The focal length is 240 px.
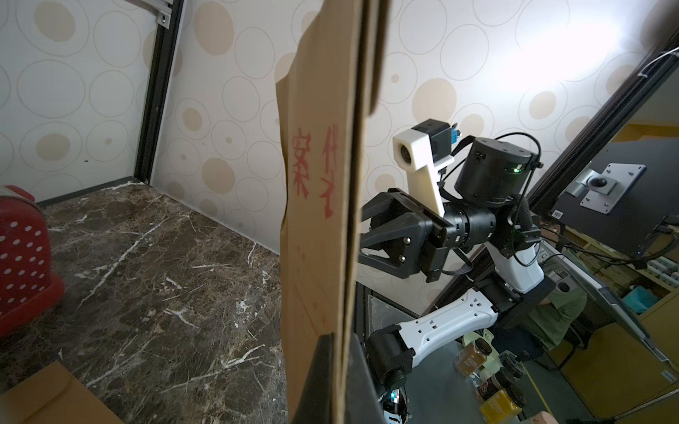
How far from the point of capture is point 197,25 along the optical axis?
1.951ft

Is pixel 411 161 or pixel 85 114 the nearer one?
pixel 411 161

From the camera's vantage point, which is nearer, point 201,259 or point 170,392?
point 170,392

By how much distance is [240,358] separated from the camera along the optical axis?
0.433m

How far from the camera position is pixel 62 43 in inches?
17.05

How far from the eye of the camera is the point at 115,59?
52.6 centimetres

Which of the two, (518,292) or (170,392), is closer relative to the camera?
(170,392)

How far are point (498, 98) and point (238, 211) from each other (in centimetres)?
77.0

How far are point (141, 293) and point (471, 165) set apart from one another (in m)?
0.578

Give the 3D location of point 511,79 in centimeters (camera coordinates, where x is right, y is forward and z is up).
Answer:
(40.9, 55.5, 29.2)

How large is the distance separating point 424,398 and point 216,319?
500mm

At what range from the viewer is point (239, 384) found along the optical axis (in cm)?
40.1

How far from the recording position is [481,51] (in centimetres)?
54.3

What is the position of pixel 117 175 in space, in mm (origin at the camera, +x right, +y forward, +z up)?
(-609, 659, 97)

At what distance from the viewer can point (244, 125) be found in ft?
2.181

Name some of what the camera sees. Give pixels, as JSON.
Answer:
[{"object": "bag", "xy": [319, 220]}]

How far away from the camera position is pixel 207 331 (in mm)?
444

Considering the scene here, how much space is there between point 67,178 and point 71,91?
0.189m
